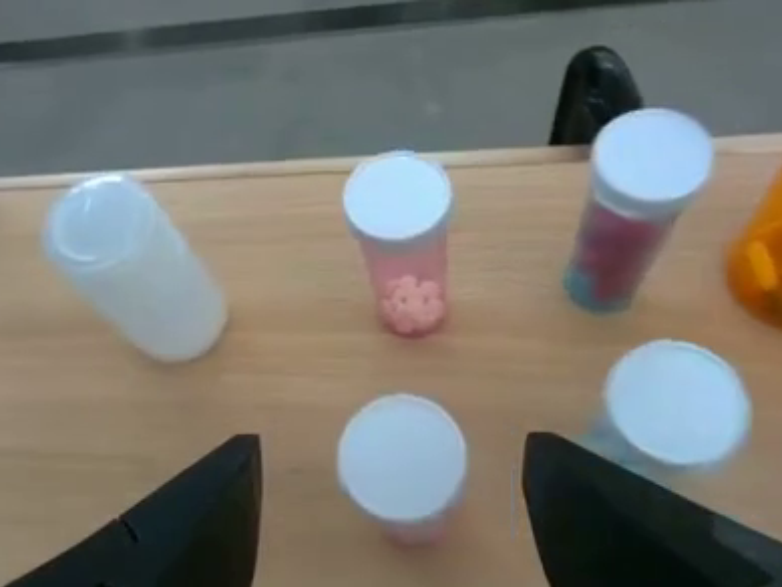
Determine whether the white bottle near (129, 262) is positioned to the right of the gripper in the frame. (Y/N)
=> N
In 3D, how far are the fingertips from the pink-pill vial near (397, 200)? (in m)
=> 0.075 meters
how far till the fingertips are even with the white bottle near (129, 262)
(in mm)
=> 73 millimeters
